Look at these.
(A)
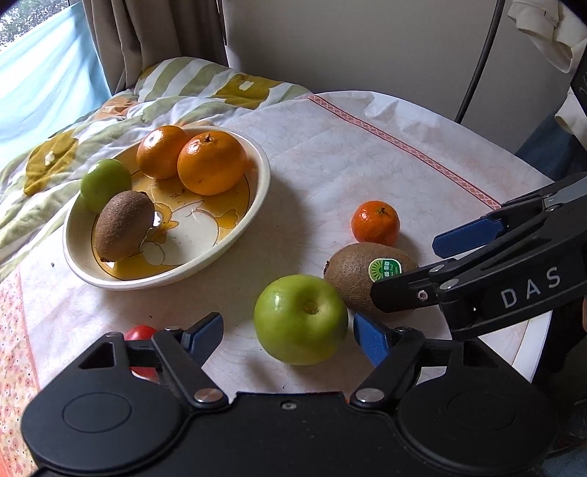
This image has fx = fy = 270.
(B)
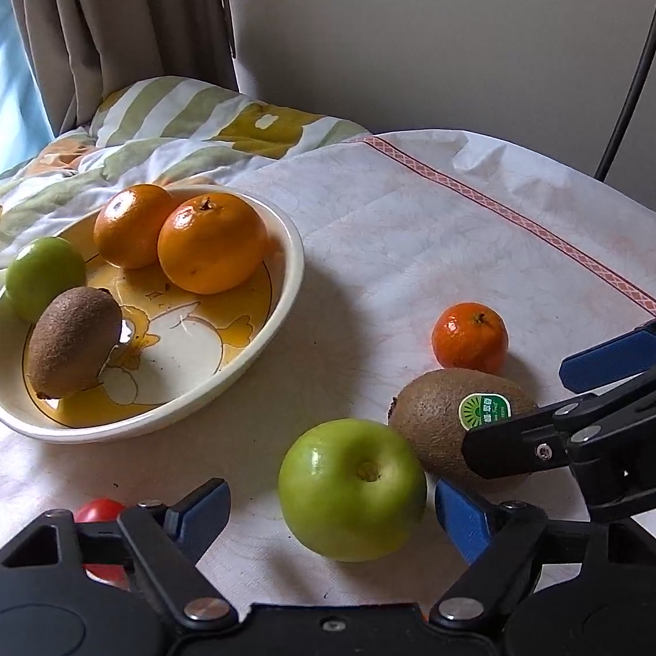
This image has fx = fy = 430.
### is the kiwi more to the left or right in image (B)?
left

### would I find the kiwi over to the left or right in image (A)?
left

